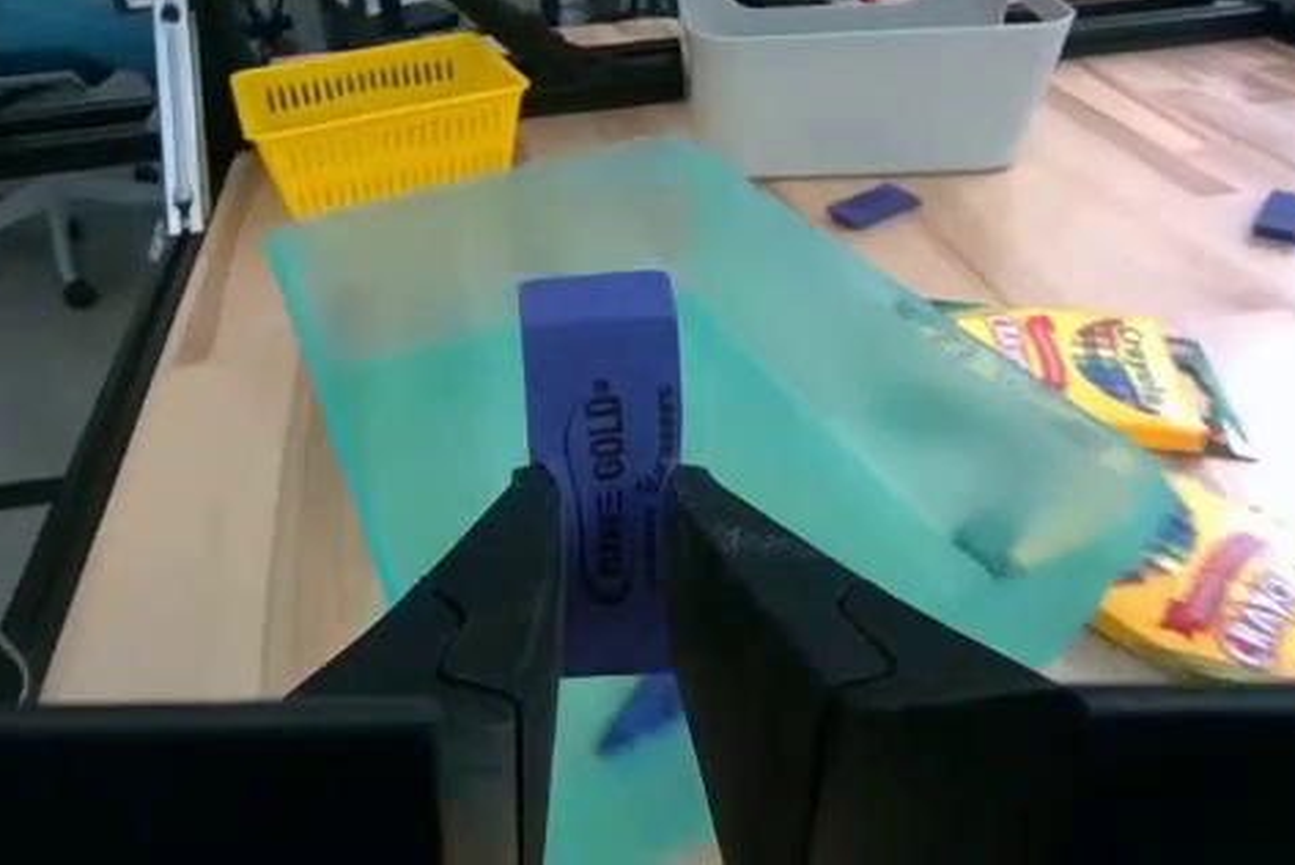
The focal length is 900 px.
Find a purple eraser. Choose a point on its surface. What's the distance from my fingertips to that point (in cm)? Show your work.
Where the fingertips would meet: pixel (625, 520), depth ≈ 10.9 cm
Purple eraser: pixel (596, 317), depth ≈ 10.2 cm
Forward = object depth - fingertip depth = 10.2 - 10.9 = -0.7 cm
Right of the fingertips ≈ -0.4 cm
Down from the fingertips ≈ -2.4 cm
Straight-line distance = √(forward² + right² + down²) = √((-0.7)² + (-0.4)² + (-2.4)²) = 2.5 cm
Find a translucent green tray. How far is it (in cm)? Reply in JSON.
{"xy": [871, 427], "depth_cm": 32.6}
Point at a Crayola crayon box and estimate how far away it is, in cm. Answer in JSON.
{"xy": [1244, 605], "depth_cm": 24.7}
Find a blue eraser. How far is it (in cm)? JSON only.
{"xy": [879, 204], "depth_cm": 46.5}
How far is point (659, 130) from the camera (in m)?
0.565
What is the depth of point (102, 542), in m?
0.312
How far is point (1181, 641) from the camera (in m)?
0.243
